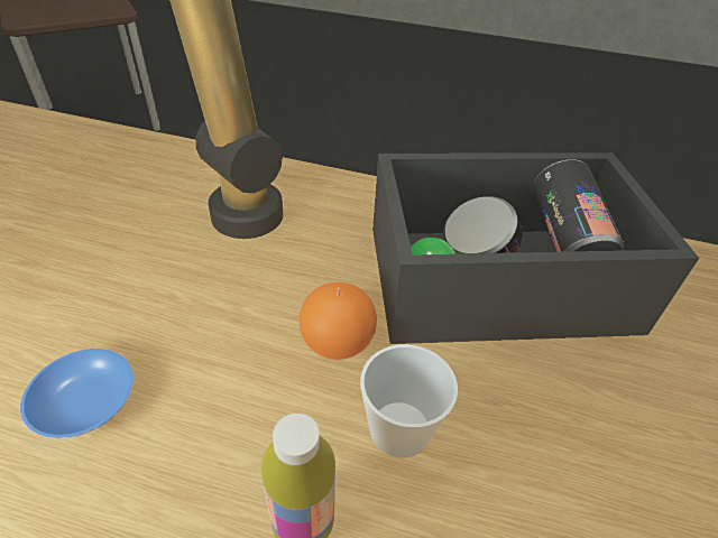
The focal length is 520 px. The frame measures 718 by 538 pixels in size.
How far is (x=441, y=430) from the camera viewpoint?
1.626 ft

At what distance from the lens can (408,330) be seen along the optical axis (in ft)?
1.82

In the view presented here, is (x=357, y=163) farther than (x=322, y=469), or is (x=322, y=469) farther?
(x=357, y=163)

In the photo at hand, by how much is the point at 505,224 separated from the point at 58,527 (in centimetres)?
50.0

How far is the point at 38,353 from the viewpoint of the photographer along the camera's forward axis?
541mm

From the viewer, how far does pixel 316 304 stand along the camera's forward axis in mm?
513

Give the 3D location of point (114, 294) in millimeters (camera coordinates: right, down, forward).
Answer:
(-287, 30, 607)

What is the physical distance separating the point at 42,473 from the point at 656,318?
63.2 cm

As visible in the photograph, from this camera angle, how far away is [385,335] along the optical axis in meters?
0.58

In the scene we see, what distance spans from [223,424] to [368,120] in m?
2.02

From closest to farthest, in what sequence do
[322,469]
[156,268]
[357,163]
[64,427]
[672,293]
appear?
[322,469] < [64,427] < [672,293] < [156,268] < [357,163]

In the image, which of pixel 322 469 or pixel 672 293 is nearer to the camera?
pixel 322 469

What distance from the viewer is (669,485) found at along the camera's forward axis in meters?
0.47

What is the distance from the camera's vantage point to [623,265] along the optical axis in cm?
51.1

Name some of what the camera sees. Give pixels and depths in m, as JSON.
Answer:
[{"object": "bowl", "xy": [76, 393], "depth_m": 0.504}, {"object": "can", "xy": [576, 209], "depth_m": 0.558}, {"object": "bottle", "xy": [300, 480], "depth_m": 0.342}]

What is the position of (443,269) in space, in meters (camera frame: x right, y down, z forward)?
(0.081, 0.001, 0.496)

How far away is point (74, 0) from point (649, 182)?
7.638 feet

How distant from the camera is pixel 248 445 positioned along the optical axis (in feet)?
1.56
